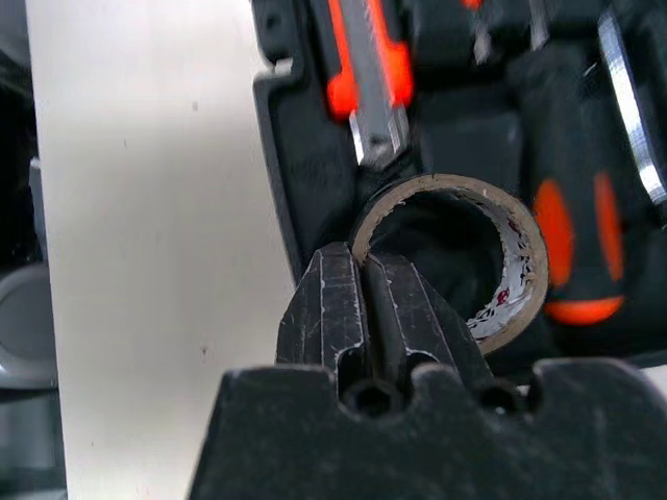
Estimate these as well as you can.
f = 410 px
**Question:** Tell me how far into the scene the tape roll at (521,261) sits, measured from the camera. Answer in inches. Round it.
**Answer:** It's 5 inches away.

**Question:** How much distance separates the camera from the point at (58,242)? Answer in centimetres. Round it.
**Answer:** About 16 centimetres from the camera.

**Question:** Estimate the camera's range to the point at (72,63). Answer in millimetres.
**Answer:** Roughly 171 millimetres.

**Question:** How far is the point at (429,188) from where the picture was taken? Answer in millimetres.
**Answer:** The point at (429,188) sits about 113 millimetres away.

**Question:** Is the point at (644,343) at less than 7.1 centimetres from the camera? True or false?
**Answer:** False

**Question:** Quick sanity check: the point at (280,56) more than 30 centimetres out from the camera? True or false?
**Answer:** False

